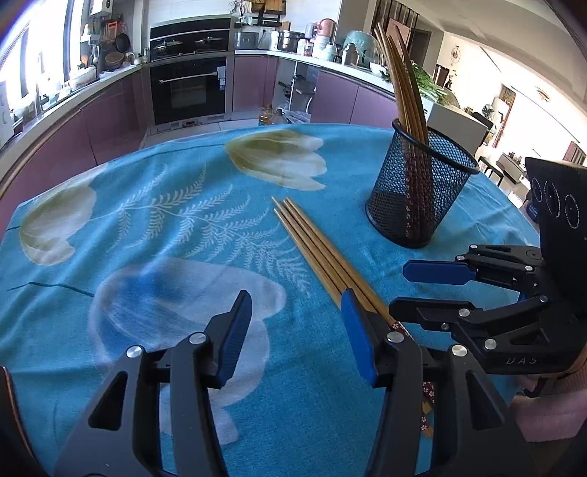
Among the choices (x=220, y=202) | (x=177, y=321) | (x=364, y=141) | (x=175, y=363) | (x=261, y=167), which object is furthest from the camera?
(x=364, y=141)

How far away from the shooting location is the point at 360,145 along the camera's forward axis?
31.3cm

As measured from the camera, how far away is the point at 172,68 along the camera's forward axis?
1.40 meters

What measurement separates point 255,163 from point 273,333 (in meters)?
0.19

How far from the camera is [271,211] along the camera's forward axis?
20.0cm

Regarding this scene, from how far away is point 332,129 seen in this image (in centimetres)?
32.4

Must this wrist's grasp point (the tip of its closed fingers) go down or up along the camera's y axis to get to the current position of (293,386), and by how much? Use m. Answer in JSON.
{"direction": "down", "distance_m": 0.051}

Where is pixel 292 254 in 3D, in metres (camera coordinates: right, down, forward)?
(-0.003, 0.014, 0.172)

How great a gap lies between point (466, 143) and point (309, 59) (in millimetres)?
1048

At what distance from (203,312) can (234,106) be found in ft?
7.89

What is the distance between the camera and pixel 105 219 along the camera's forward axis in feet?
0.52

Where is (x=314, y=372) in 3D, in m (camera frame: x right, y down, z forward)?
(0.011, 0.080, 0.115)

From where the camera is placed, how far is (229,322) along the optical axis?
84 mm

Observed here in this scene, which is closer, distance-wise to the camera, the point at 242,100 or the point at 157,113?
the point at 157,113

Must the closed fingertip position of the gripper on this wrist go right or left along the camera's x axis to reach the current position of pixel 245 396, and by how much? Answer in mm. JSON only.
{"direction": "left", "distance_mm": 27}

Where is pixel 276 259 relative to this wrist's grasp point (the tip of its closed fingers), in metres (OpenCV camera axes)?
(-0.014, -0.018, 0.036)

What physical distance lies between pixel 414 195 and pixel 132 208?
25.3 centimetres

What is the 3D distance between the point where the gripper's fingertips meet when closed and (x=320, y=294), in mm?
28

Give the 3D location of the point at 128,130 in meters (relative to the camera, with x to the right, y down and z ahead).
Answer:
(-1.252, -0.799, 1.208)

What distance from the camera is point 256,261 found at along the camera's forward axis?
16.3 centimetres

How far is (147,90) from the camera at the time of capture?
1.42 metres

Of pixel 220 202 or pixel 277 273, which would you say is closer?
pixel 277 273

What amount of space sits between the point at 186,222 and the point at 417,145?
19.2 centimetres

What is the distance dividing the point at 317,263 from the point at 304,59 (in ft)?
5.07

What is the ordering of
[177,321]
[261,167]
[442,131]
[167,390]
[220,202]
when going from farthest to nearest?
1. [442,131]
2. [261,167]
3. [220,202]
4. [177,321]
5. [167,390]

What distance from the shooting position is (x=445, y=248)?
201 mm
